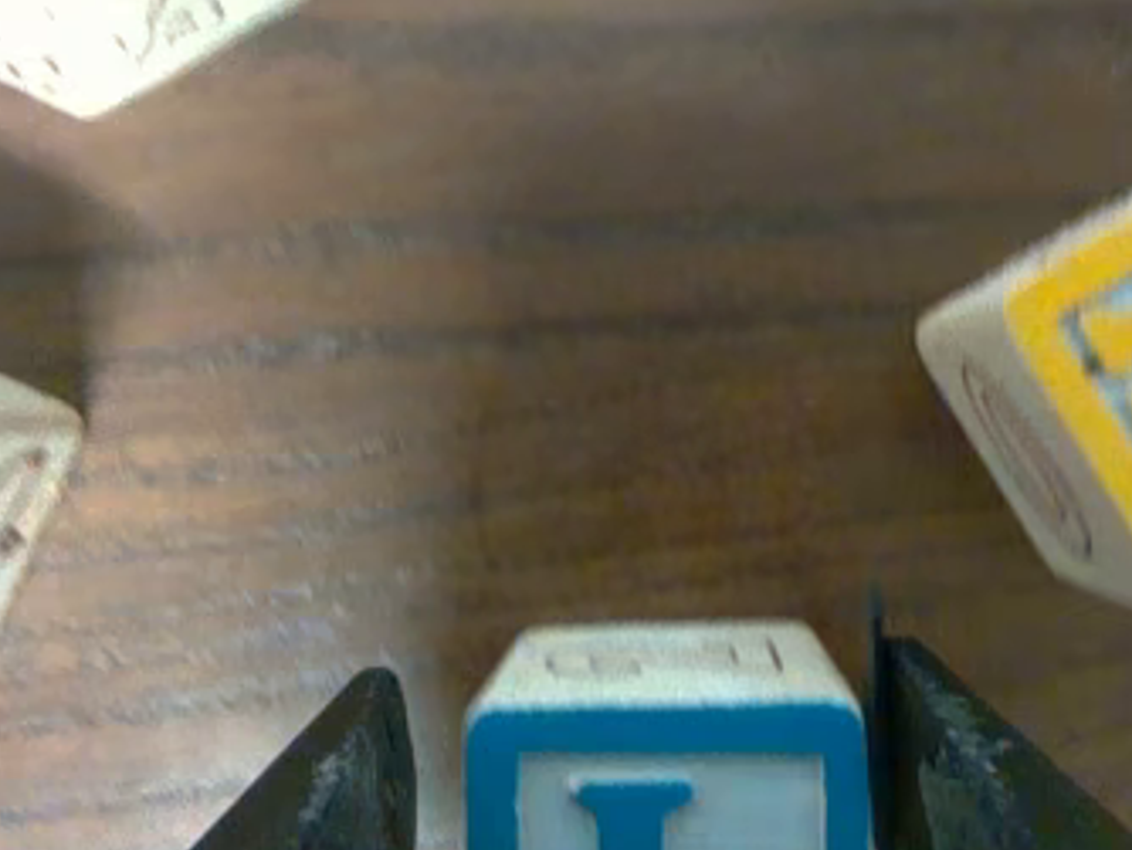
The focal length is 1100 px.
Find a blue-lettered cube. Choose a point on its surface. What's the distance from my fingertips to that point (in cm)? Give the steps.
Where the fingertips would meet: at (609, 756), depth: about 9.5 cm
Blue-lettered cube: at (665, 736), depth: about 8.2 cm
Ahead = object depth - fingertip depth = 8.2 - 9.5 = -1.3 cm
Right of the fingertips: about 0.4 cm
Down from the fingertips: about -0.6 cm
Distance = sqrt(ahead^2 + right^2 + down^2) = sqrt((-1.3)^2 + 0.4^2 + (-0.6)^2) = 1.5 cm
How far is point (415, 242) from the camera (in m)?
0.116
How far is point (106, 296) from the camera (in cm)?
11.7
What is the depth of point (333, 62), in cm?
11.7
